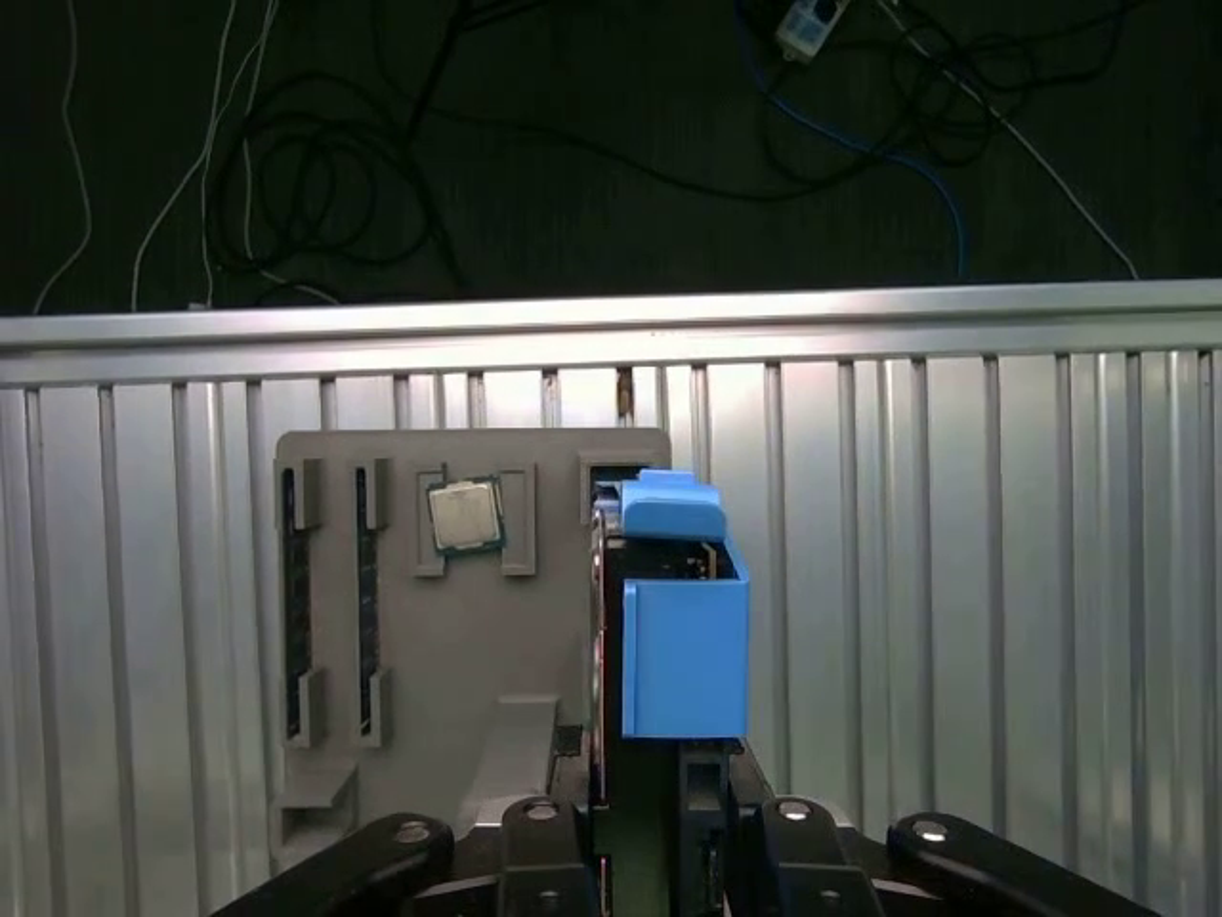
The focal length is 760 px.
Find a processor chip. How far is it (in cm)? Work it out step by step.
Location: (464, 507)
Edge pixels: (462, 482), (470, 551)
Size in pixels = sqrt((470 - 462)^2 + (551 - 482)^2) = 69 px
Physical size: about 3.5 cm
Depth = focal length * physical size / size in pixels = 760 * 3.5 / 69 = 38.6 cm
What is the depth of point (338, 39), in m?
1.24
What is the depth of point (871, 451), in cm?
41.0
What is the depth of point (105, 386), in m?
0.41
